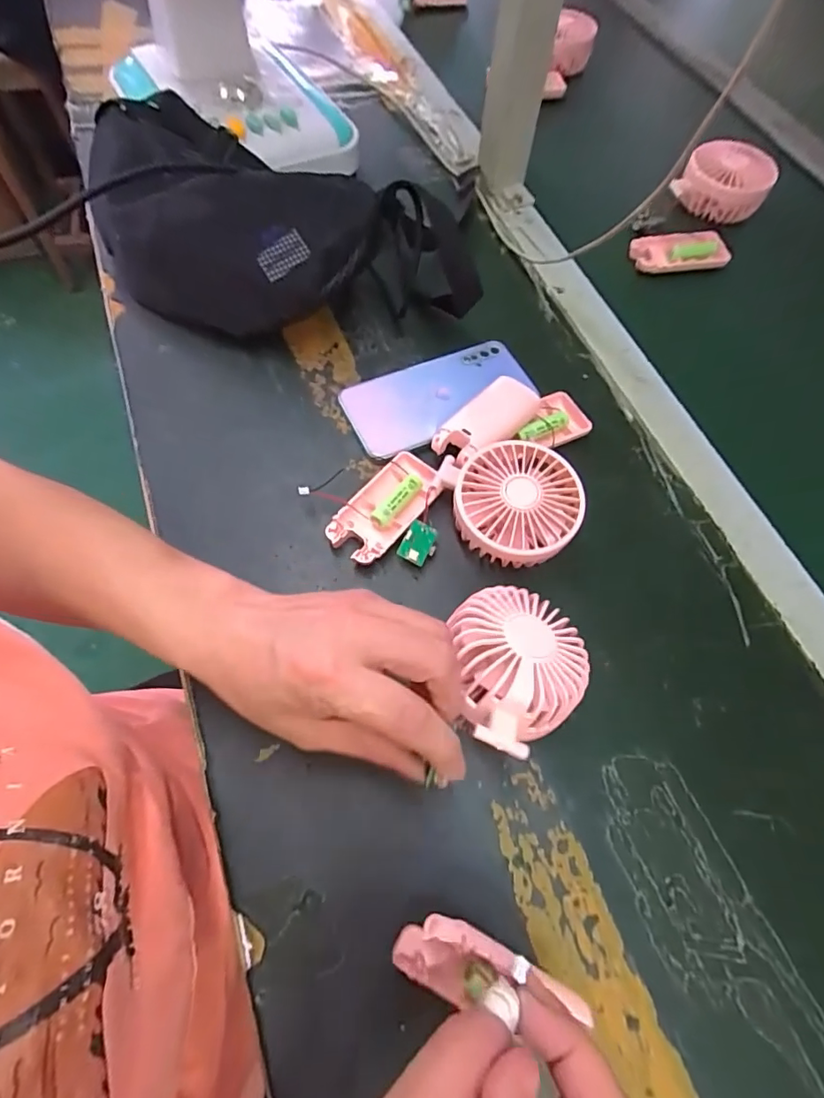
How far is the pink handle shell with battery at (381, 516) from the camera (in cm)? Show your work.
Opposite edges: (418, 457), (333, 548)
True span parallel to the image plane ≈ 9.1 cm
Apparent span = √((418 − 333)² + (548 − 457)²) = 125 px
Focal length ≈ 520 px
Distance from the camera = focal length × true span ÷ apparent span = 520 × 9.1 ÷ 125 = 37.9 cm
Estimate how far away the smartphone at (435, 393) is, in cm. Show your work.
Opposite edges: (353, 430), (523, 369)
True span parallel to the image plane ≈ 15.1 cm
Apparent span = √((523 − 353)² + (430 − 369)²) = 181 px
Distance from the camera = focal length × true span ÷ apparent span = 520 × 15.1 ÷ 181 = 43.4 cm
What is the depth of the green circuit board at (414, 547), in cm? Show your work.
Opposite edges: (429, 524), (407, 562)
True span parallel to the image plane ≈ 3.1 cm
Apparent span = √((429 − 407)² + (562 − 524)²) = 44 px
Distance from the camera = focal length × true span ÷ apparent span = 520 × 3.1 ÷ 44 = 36.6 cm
